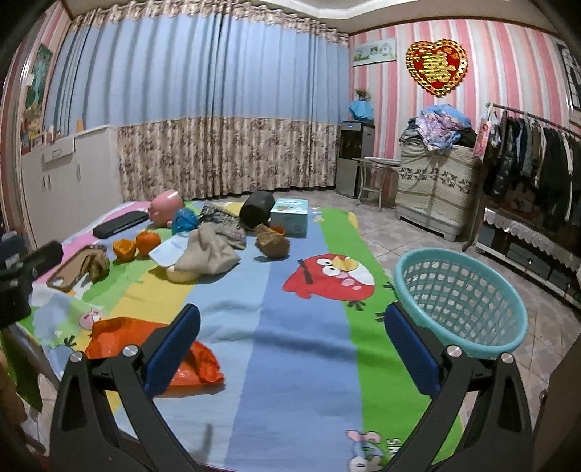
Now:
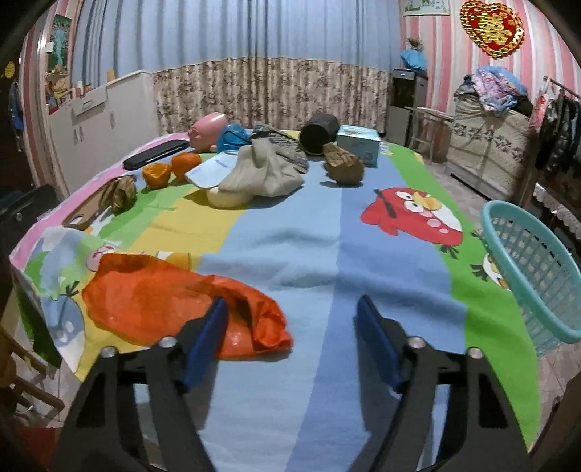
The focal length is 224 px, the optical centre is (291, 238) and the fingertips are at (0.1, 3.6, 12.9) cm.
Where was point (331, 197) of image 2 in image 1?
[261, 270]
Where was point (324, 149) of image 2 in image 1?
[256, 230]
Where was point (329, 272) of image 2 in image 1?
[251, 330]
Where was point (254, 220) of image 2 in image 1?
[200, 293]
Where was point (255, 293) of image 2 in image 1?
[198, 345]
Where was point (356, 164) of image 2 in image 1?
[281, 241]
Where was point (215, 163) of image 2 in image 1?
[170, 244]
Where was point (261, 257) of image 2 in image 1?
[204, 322]
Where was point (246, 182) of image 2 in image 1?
[194, 263]
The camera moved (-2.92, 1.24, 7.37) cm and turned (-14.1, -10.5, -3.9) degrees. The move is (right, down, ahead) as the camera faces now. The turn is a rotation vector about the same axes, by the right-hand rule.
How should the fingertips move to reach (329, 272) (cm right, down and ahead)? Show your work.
Match in image 1: (251, 330)
Lens distortion: too large to triangulate
Estimated depth ≈ 14.5 cm
Right of the camera = (x - centre x) · depth / focal length = (329 - 291) · 14.5 / 224 = 2.5 cm
Down from the camera = (y - centre y) · depth / focal length = (272 - 238) · 14.5 / 224 = 2.2 cm
From the fingertips = (right, down, depth) - fingertips = (2.5, 2.2, 14.5) - (0.1, 3.6, 12.9) = (2.4, -1.4, 1.6) cm
Between the fingers? no
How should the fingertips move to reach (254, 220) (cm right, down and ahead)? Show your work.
Match in image 1: (200, 293)
Lens distortion: too large to triangulate
Estimated depth ≈ 20.6 cm
Right of the camera = (x - centre x) · depth / focal length = (254 - 291) · 20.6 / 224 = -3.4 cm
Down from the camera = (y - centre y) · depth / focal length = (220 - 238) · 20.6 / 224 = -1.7 cm
From the fingertips = (right, down, depth) - fingertips = (-3.4, -1.7, 20.6) - (0.1, 3.6, 12.9) = (-3.5, -5.3, 7.7) cm
Between the fingers? no
